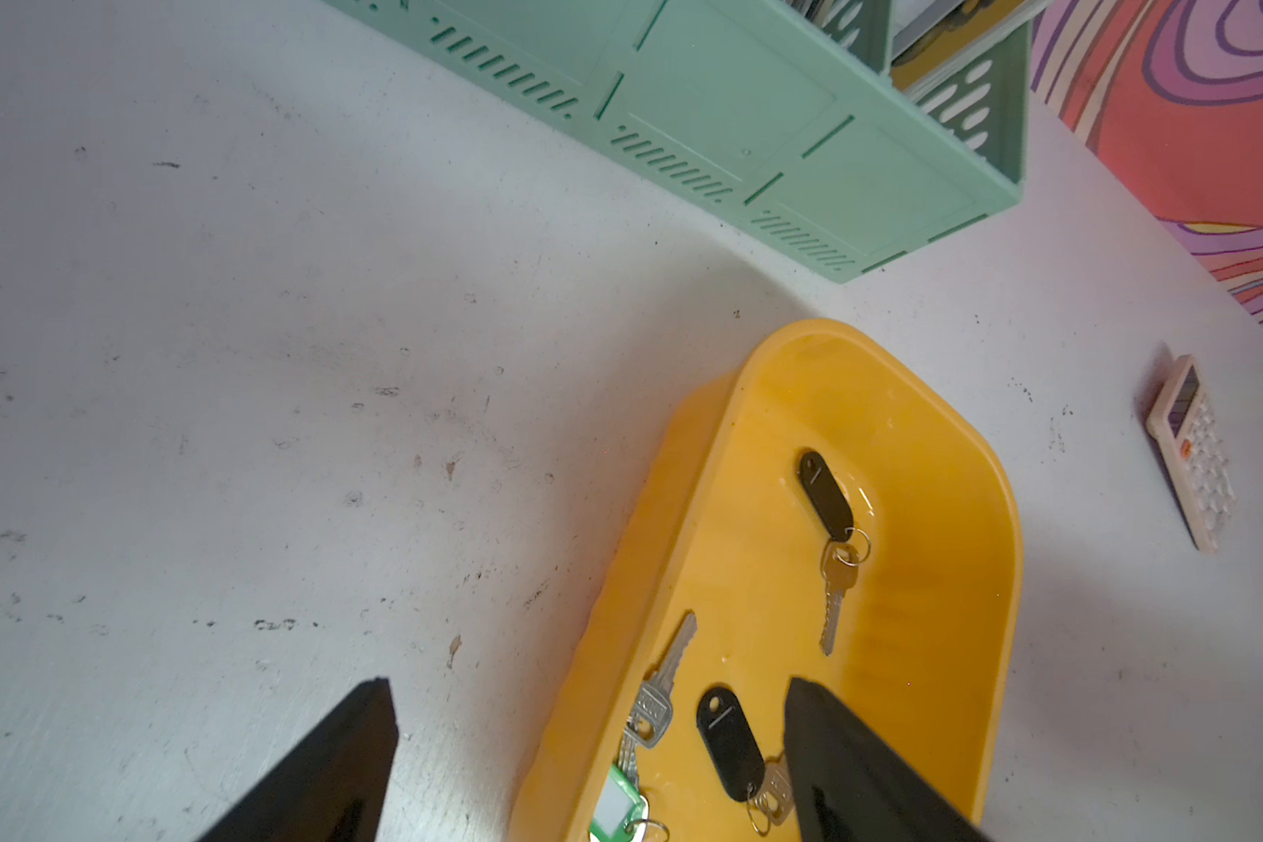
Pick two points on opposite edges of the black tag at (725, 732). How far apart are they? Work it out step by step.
Real span ≈ 5.0 cm
Opposite edges: (708, 691), (753, 795)
Span in the image = √((753 − 708)² + (795 − 691)²) = 113 px
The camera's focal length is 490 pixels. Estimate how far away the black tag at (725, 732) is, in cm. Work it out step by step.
Distance from the camera = focal length × real span ÷ span in the image = 490 × 5.0 ÷ 113 = 21.7 cm
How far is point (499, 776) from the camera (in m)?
0.184
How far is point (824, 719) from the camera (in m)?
0.081
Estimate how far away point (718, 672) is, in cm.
22.2
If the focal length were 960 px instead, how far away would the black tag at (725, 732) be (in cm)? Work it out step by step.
Distance from the camera = focal length × real span ÷ span in the image = 960 × 5.0 ÷ 113 = 42.5 cm
